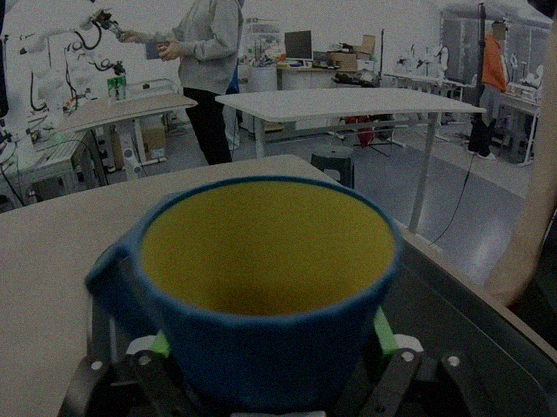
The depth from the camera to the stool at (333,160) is 1.9 meters.
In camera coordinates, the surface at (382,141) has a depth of 3.3 meters.
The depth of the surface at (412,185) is 2.6 meters.
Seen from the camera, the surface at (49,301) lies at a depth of 0.2 meters.
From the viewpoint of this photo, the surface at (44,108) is 1.6 meters away.
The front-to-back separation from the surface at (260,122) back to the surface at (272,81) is 2.3 meters.
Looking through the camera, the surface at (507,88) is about 3.8 meters away.
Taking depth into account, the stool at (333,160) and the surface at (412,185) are 1.0 meters apart.
